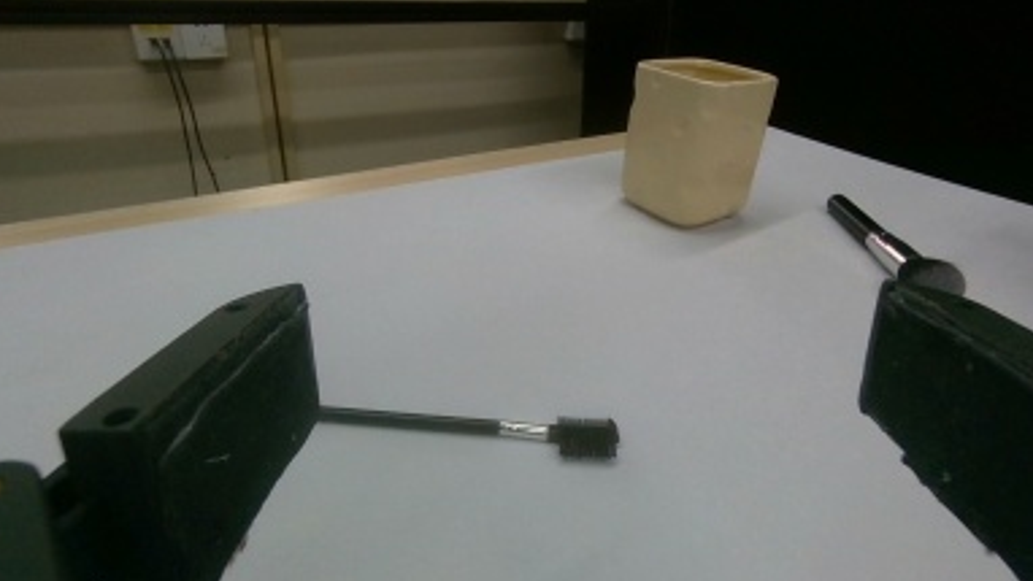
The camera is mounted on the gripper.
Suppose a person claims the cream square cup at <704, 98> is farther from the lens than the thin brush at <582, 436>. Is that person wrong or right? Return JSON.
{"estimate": "right"}
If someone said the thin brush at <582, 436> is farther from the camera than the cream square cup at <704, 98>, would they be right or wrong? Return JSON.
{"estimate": "wrong"}
